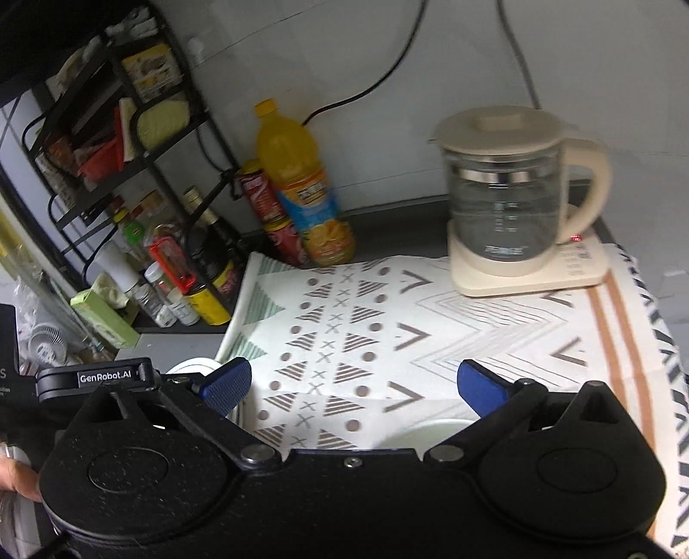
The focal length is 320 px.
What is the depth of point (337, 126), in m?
0.427
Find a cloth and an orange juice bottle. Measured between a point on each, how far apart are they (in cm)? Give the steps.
Cloth: at (355, 352), depth ≈ 38.6 cm
Orange juice bottle: at (288, 152), depth ≈ 38.2 cm
Gap across the image ≈ 26.7 cm
Depth gap = 38.6 − 38.2 = 0.4 cm
Straight-line distance = √(gap across the image² + depth gap²) = √(26.7² + 0.4²) = 26.7 cm
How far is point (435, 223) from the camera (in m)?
0.484
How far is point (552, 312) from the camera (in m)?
0.322
